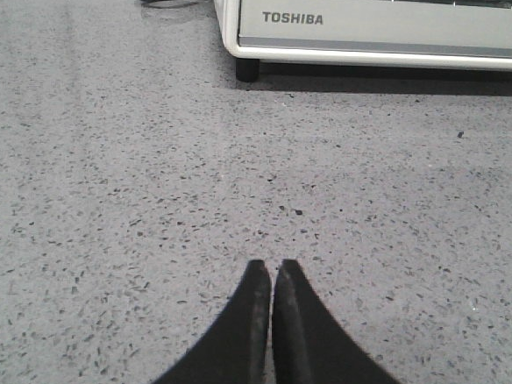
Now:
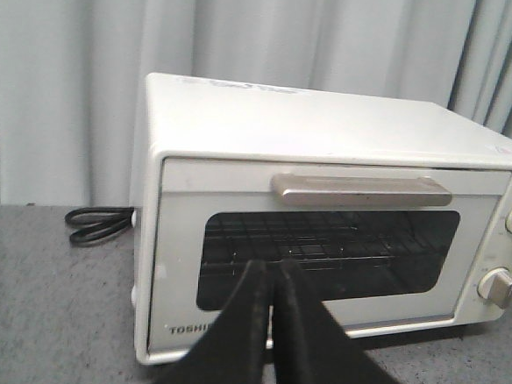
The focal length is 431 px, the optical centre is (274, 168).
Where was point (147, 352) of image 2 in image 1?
[238, 43]
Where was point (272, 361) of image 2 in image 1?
on the gripper
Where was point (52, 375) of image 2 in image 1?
[133, 77]
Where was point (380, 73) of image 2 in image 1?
out of view
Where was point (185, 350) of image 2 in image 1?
[281, 43]
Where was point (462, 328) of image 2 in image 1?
out of view
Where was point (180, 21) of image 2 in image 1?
out of view
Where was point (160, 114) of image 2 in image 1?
out of view
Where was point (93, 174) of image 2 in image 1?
out of view
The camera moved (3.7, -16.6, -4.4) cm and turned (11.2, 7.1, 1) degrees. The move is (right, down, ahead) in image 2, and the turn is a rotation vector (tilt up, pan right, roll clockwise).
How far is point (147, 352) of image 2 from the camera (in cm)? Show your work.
Same point in image 1: (238, 43)
Lens distortion: small
Corrected for the turn = (238, 43) rotated by (-11.2, -7.1, -1) degrees = (184, 130)
Parallax in y = 130 - 352 = -222 px
Pixels from centre = 130 - 168 = -38 px
Depth = (focal length * move down - pixels from centre * move ahead) / parallax = (431 * (-16.6) - (-38) * (-4.4)) / (-222) = (-7154.6 - 167.2) / (-222) = -7321.8 / (-222) = 33.0 cm
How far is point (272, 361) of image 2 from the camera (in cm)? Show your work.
Same point in image 1: it moves with the camera, so can't triangulate
Estimated depth ~ 9.7 cm
